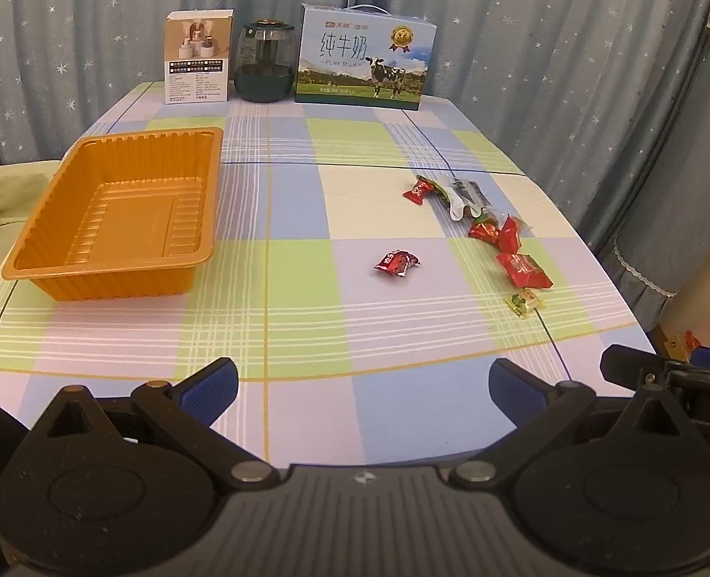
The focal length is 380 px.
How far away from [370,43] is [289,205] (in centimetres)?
44.4

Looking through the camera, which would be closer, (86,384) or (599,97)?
(86,384)

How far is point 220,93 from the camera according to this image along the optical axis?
675 mm

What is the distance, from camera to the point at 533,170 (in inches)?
50.14

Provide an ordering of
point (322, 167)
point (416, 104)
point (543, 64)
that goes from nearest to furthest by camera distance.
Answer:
point (322, 167), point (416, 104), point (543, 64)

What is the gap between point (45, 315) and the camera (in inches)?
11.57

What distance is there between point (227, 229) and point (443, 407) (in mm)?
300

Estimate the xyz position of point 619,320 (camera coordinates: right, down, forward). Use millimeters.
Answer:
(341, 46, 412)

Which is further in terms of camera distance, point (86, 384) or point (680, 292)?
point (680, 292)

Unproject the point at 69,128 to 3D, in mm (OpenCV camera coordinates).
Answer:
(-838, -450, 813)

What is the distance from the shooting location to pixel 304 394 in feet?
0.990

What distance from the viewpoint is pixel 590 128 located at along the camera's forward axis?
1.067 metres

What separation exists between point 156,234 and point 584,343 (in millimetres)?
506

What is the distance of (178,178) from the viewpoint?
476mm

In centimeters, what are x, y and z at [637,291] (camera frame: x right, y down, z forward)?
(111.3, 2.8, 121.8)

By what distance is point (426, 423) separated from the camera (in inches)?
11.74

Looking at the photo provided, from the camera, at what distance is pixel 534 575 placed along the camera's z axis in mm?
37

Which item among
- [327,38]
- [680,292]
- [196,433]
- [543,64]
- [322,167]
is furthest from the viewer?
[680,292]

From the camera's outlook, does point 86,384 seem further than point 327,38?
No

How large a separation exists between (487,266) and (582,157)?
1044 mm

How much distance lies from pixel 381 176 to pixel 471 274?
0.714ft

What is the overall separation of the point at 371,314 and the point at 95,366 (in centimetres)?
26.5

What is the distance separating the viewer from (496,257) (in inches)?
18.31
